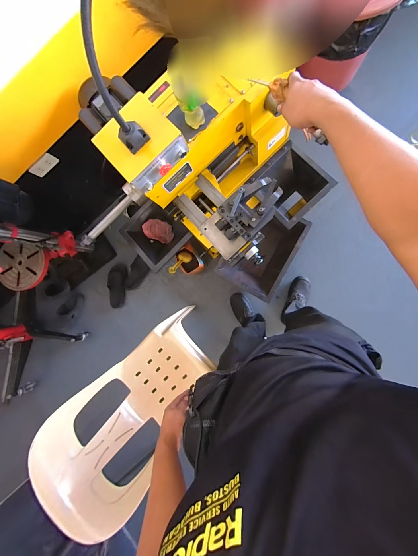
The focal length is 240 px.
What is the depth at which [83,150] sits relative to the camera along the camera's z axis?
1.123 m

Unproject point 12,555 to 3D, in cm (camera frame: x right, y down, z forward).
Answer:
(-84.3, 118.5, 120.8)

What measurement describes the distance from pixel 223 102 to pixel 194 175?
0.240 meters

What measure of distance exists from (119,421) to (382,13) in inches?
77.07

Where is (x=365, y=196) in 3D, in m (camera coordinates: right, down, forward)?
(0.210, -0.111, 0.294)

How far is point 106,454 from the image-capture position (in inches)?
35.55

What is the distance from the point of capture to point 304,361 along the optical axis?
0.392 meters

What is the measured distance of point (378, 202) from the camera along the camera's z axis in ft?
0.923

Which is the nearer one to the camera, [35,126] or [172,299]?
[35,126]

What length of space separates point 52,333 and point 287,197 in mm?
1605

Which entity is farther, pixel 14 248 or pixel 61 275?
pixel 61 275

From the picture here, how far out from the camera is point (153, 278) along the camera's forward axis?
4.920 ft

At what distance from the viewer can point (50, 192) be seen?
44.34 inches

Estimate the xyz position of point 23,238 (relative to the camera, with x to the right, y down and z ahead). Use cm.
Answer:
(-78.1, -17.7, 102.6)

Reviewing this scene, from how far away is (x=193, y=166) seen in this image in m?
0.763

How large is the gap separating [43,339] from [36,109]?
1270 millimetres

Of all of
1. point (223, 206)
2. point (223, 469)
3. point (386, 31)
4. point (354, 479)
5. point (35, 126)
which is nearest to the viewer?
point (354, 479)

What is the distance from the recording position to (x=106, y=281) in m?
1.537

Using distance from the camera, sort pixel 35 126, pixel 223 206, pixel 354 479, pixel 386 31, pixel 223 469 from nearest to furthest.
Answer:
pixel 354 479 → pixel 223 469 → pixel 223 206 → pixel 35 126 → pixel 386 31

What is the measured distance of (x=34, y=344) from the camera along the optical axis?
154.9cm

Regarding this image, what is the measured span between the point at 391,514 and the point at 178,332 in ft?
2.979

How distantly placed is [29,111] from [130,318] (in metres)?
1.159

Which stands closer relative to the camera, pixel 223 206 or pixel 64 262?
pixel 223 206
